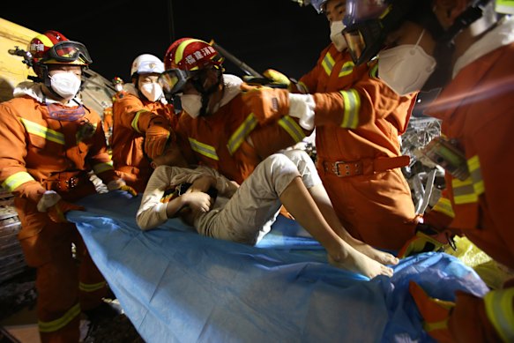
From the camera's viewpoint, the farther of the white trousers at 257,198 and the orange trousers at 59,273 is the orange trousers.
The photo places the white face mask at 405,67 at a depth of 0.7 m.
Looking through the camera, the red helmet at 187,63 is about 1.4 m away.
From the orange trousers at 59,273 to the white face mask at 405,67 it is 1.6 m.
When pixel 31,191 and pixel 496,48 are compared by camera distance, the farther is pixel 31,191.
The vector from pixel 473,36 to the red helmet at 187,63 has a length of 1.1 m.
